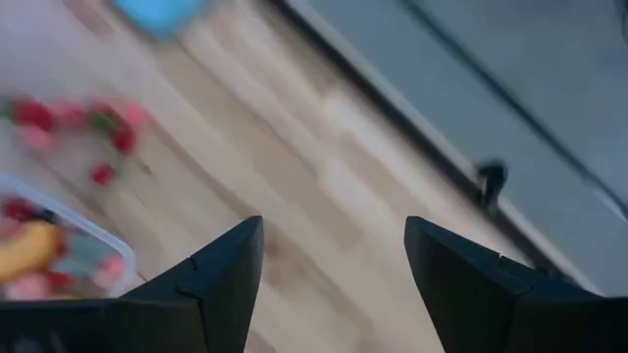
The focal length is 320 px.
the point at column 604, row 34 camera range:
26 inches
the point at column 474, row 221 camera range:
18 inches
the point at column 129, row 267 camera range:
12 inches
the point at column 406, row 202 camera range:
17 inches
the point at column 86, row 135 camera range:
15 inches
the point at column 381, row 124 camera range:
18 inches
